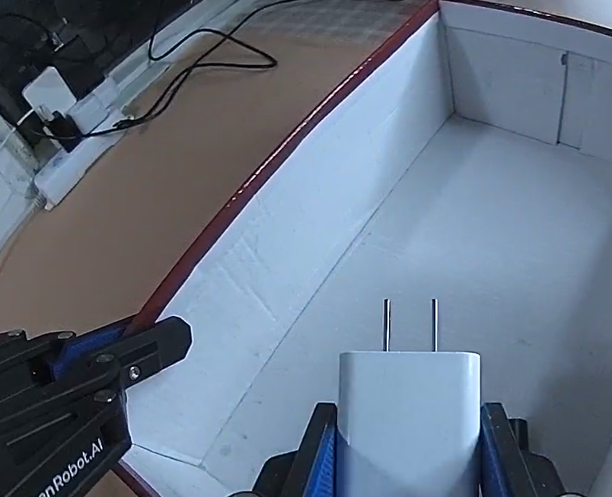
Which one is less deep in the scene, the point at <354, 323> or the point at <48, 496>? the point at <48, 496>
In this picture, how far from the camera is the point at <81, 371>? 143 mm
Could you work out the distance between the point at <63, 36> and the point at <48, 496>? 501 mm
